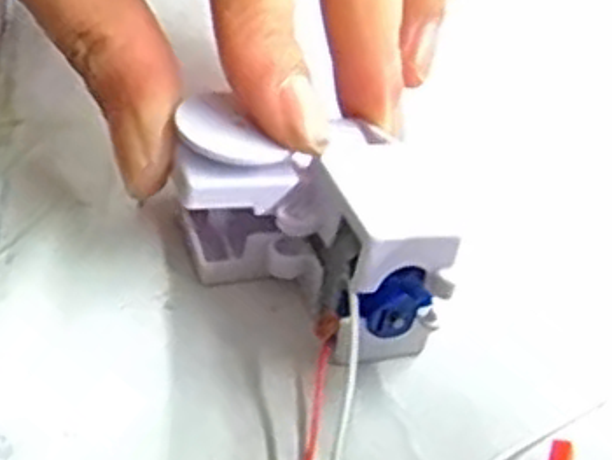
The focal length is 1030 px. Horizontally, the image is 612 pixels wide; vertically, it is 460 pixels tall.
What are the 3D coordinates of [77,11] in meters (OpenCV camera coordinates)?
(-0.041, -0.040, 0.184)

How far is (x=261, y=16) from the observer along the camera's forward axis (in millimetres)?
174

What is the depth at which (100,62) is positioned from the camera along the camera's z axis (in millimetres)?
183

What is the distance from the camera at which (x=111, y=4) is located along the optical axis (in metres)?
0.184

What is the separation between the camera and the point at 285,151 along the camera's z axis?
0.575 ft

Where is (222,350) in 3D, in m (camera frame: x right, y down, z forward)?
(-0.014, 0.021, 0.176)

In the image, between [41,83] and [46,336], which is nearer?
[46,336]

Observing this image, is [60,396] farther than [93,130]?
No

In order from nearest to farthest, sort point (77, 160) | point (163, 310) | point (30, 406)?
point (30, 406)
point (163, 310)
point (77, 160)

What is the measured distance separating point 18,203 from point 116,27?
0.041 m

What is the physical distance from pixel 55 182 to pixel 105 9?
0.039m

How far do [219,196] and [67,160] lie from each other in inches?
1.97

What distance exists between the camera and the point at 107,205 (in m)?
0.200

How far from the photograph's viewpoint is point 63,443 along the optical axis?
6.17 inches

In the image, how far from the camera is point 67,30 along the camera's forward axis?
7.31 inches

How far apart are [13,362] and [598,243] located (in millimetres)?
161

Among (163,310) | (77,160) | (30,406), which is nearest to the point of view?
(30,406)

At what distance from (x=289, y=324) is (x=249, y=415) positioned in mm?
22

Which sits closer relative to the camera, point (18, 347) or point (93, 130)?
point (18, 347)

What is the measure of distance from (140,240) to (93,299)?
0.017m

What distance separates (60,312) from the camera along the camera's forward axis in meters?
0.178

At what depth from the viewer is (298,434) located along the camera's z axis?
16.5cm

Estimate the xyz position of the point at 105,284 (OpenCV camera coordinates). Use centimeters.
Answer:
(-3.6, 1.0, 18.5)
